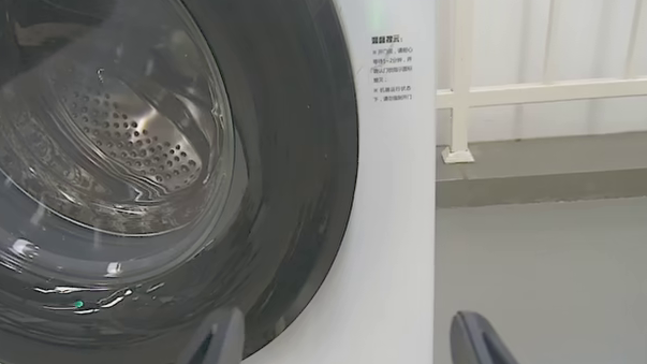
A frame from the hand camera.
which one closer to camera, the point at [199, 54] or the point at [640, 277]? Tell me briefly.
The closer one is the point at [199, 54].

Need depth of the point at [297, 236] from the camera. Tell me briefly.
That's 15.4 inches.

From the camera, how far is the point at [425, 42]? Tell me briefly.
14.7 inches or so.

